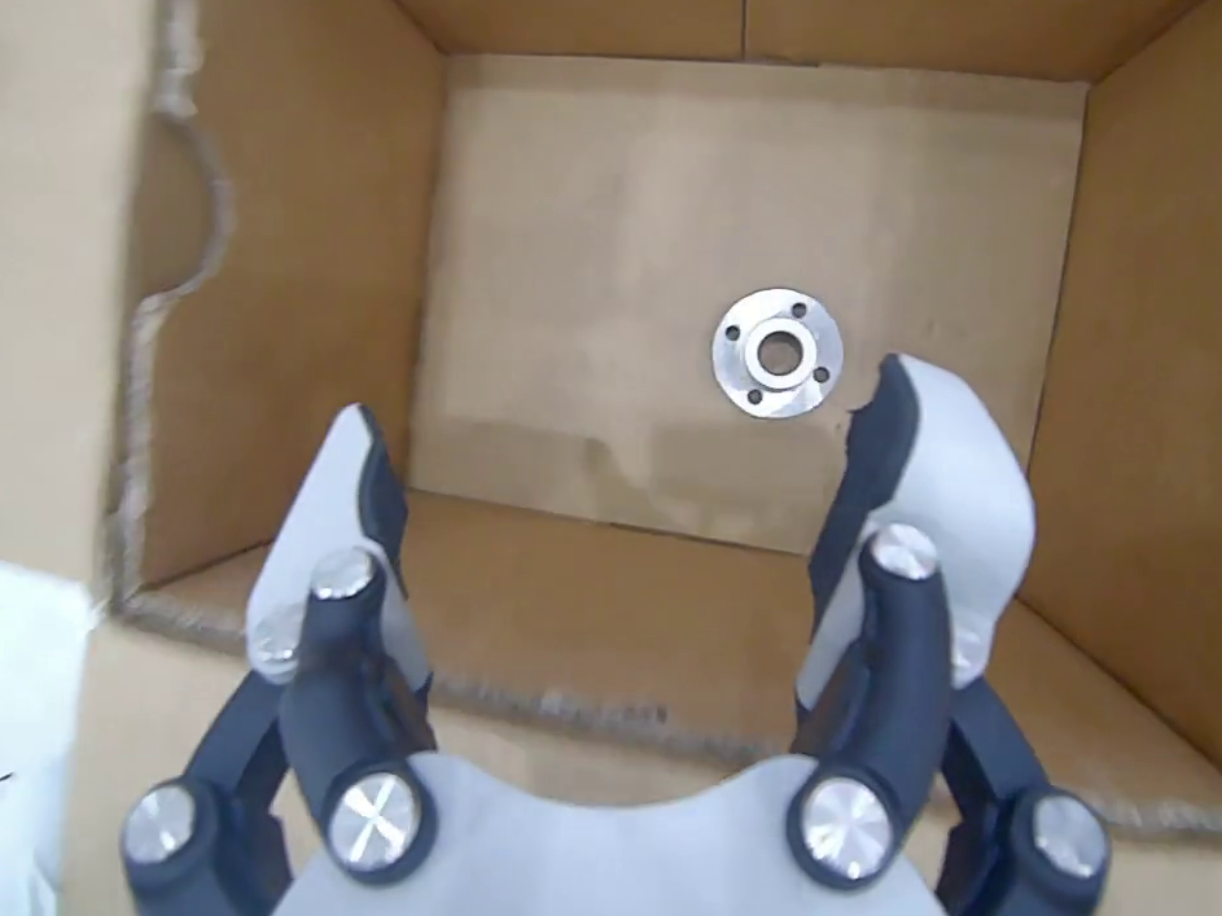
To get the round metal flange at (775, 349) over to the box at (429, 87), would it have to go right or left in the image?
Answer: left
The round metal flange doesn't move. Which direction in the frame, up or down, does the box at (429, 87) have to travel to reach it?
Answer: down
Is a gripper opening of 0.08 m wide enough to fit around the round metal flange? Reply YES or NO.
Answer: YES
